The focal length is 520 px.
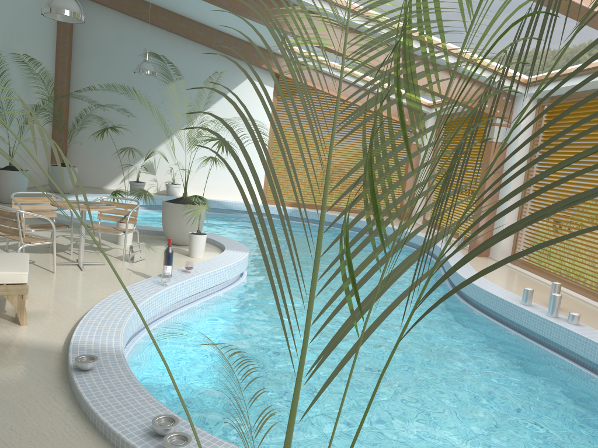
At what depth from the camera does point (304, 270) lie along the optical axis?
27.1 feet

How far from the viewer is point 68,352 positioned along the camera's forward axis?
3.51m

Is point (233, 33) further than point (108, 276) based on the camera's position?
Yes

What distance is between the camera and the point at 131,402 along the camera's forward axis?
116 inches

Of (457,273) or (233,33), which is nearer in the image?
(457,273)

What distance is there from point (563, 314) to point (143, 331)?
193 inches

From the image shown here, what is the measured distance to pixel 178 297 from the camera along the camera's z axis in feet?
18.2

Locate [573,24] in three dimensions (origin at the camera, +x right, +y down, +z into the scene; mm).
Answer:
(8721, -6330, 16438)

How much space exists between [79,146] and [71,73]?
1.93 meters

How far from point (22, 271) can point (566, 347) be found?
5.25 meters

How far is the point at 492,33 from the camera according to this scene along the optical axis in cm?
1817

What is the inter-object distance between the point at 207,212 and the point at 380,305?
26.1 feet

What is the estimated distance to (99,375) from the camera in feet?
10.6

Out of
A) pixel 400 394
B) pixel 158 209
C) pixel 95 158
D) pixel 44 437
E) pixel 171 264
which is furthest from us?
pixel 95 158

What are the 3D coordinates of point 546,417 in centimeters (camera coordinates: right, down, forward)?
(195, 153, 408)

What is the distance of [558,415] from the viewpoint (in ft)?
13.6

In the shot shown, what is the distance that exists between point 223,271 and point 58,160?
5.83 meters

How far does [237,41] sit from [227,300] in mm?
9520

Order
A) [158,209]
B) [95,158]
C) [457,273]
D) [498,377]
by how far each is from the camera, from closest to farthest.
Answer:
[498,377]
[457,273]
[158,209]
[95,158]

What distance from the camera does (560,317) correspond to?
231 inches

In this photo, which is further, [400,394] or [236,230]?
[236,230]

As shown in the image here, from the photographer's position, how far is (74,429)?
109 inches

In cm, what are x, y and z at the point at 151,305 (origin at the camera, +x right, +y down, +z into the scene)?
(-141, 78, 494)
